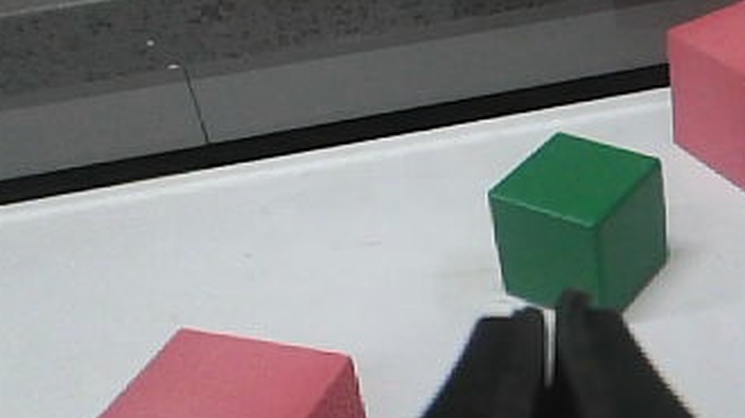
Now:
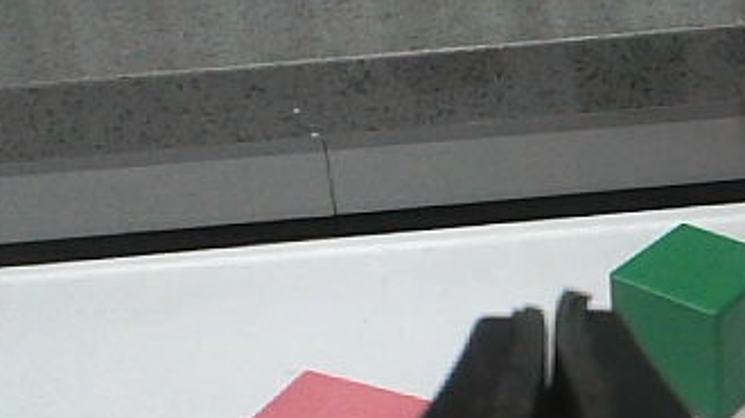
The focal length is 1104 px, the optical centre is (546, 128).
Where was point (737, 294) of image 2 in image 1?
[614, 203]
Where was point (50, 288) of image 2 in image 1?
out of view
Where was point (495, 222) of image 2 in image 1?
[374, 135]
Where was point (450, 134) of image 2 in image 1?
[317, 52]
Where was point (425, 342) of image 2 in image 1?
[311, 271]
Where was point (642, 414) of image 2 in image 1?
on the gripper
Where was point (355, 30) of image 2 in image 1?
out of view
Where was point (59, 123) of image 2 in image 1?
out of view
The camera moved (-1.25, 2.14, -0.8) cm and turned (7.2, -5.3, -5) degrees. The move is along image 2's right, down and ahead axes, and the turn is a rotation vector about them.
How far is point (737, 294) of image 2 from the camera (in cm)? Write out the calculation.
Same point in image 1: (614, 203)
Lens distortion: small
Without the rotation = (614, 203) rotated by (-7.2, 5.3, 5) degrees = (706, 356)
Disparity in y = 356 - 294 = 62 px
Pixels from centre = 356 - 128 = 228 px
Depth = (focal length * move down - pixels from centre * move ahead) / disparity = (1104 * 2.14 - 228 * (-0.8)) / 62 = (2362.56 - (-182.4)) / 62 = 2544.96 / 62 = 41.0 cm
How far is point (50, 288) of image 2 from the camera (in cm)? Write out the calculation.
Same point in image 1: out of view, so can't triangulate
Estimated depth ~ 55.0 cm
